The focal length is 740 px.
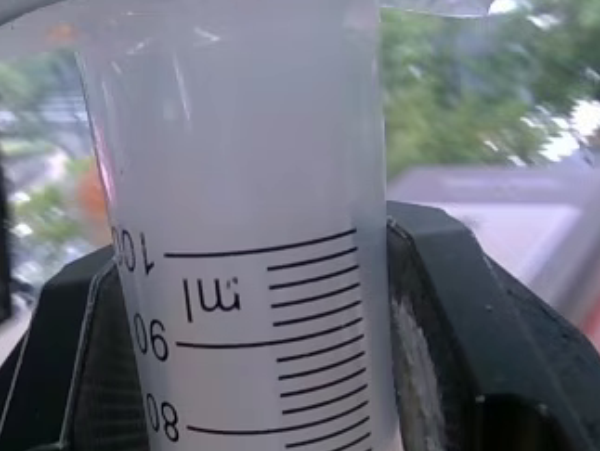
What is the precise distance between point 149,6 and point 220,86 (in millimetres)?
11

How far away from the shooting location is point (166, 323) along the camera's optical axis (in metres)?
0.08

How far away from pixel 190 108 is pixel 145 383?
34 mm

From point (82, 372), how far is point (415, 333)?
36 mm

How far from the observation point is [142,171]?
0.08 meters

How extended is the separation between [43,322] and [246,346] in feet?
0.07

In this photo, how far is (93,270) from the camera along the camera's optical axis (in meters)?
0.09

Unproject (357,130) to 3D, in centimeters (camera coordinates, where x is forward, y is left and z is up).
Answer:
(8.3, -0.6, 1.0)

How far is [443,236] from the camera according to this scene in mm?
85

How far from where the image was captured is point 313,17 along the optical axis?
0.251ft

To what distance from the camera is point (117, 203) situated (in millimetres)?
83

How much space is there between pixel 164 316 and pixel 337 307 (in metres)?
0.02

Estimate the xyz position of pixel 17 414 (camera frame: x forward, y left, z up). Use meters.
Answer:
(0.065, 0.026, -0.018)

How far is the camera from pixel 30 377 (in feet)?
0.23

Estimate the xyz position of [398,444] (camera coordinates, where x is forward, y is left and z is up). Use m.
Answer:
(0.096, -0.012, -0.028)

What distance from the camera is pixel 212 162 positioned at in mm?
76

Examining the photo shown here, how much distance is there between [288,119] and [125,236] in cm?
2.3

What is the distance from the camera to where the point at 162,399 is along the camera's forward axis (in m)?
0.09
